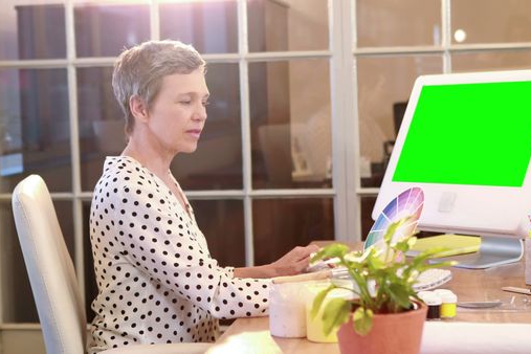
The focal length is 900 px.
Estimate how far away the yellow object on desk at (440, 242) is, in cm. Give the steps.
Edges: (412, 246), (480, 246)
Physical span: about 17.5 cm
Apparent span = 480 - 412 = 68 px
Depth = focal length * physical span / apparent span = 900 * 17.5 / 68 = 231.6 cm
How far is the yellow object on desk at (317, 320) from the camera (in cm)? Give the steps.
Edges: (329, 282), (329, 343)
Physical span: about 10.2 cm
Apparent span = 343 - 282 = 61 px
Depth = focal length * physical span / apparent span = 900 * 10.2 / 61 = 150.5 cm
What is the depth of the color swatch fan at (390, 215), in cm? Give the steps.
Edges: (364, 249), (423, 190)
Physical span: about 16.5 cm
Apparent span = sqrt((423 - 364)^2 + (249 - 190)^2) = 83 px
Depth = focal length * physical span / apparent span = 900 * 16.5 / 83 = 178.9 cm
